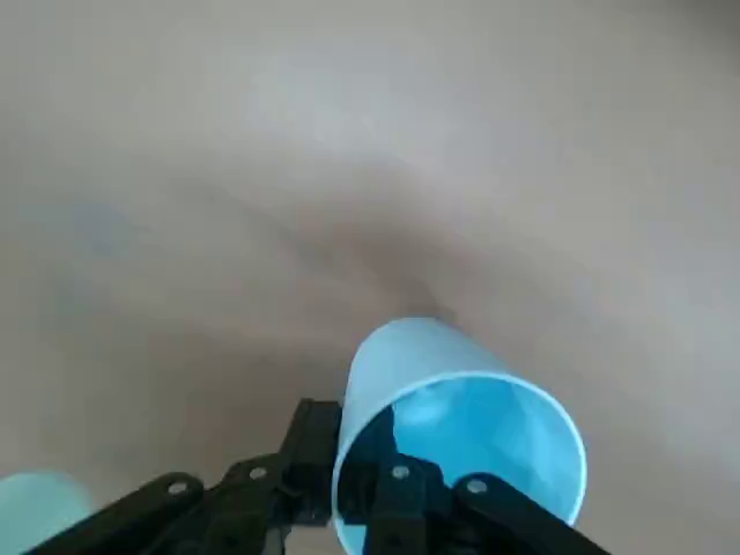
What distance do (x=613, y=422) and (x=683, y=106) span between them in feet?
0.645

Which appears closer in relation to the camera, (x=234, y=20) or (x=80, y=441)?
(x=234, y=20)

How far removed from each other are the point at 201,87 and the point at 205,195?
2.36 inches

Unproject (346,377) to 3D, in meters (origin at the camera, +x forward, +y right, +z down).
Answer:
(0.286, -0.017, 0.061)

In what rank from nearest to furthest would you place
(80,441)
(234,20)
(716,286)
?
(234,20) → (716,286) → (80,441)

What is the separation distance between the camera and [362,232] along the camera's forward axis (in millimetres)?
266

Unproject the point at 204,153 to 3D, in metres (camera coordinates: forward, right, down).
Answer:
(0.257, -0.098, -0.074)

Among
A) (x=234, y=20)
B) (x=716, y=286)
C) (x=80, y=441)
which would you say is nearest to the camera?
(x=234, y=20)

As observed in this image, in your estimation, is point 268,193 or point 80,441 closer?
point 268,193

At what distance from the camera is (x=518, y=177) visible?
258 millimetres

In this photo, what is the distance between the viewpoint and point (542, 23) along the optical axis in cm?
24.0

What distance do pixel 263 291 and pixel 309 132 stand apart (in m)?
0.099

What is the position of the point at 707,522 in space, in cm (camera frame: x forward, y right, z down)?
(30.8, 23.1, 16.6)

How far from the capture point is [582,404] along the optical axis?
289 mm

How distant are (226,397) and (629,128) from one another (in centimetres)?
29.3

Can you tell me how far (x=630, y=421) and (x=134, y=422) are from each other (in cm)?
32.7

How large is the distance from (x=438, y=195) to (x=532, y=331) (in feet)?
0.338

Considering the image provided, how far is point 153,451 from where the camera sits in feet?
0.978

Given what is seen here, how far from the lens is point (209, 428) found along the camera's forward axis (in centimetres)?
29.4

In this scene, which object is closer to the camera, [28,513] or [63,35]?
[63,35]

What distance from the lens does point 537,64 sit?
24.5cm

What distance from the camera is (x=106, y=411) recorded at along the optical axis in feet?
0.958

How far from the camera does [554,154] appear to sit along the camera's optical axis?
25.5cm
